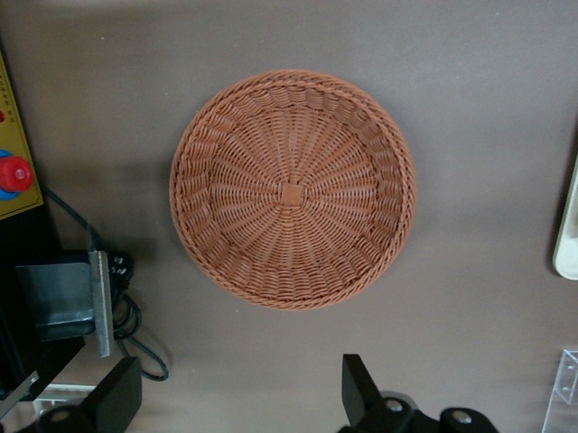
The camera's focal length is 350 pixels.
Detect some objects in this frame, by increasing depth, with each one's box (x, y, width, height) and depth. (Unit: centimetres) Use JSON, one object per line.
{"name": "red emergency stop button", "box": [0, 156, 33, 36], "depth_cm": 40.1}
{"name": "brown wicker basket", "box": [170, 70, 246, 239], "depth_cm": 45.0}

